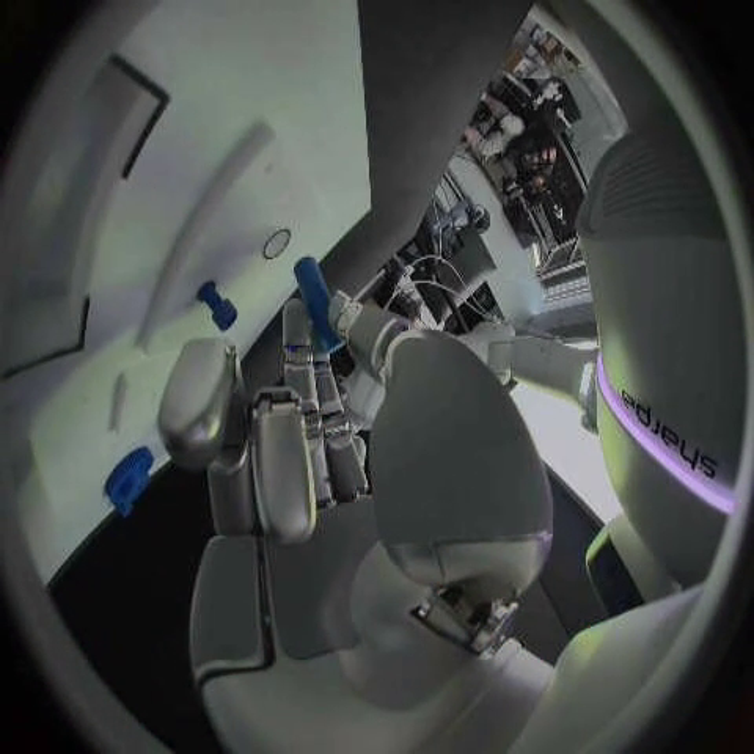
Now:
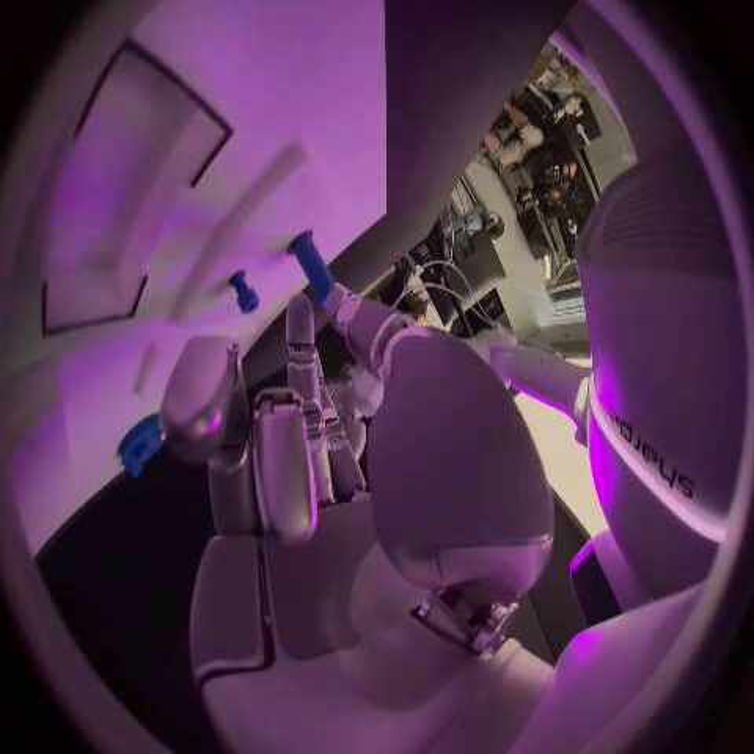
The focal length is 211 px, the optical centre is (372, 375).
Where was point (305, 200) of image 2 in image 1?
[279, 194]
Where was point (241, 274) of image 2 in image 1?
[211, 285]
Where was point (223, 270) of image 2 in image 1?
[190, 284]
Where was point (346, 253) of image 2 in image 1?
[333, 254]
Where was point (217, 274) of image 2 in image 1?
[184, 288]
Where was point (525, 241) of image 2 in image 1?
[512, 231]
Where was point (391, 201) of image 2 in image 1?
[376, 196]
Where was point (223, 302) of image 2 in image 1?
[195, 320]
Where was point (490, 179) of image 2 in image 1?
[474, 173]
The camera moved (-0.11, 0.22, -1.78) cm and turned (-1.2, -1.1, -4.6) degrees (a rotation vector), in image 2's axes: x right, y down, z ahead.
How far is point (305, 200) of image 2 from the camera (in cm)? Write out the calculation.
Match in image 1: (279, 194)
Lens distortion: too large to triangulate
Estimated depth ≈ 10.8 cm
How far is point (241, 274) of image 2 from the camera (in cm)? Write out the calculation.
Match in image 1: (211, 285)
Lens distortion: too large to triangulate
Estimated depth ≈ 11.1 cm
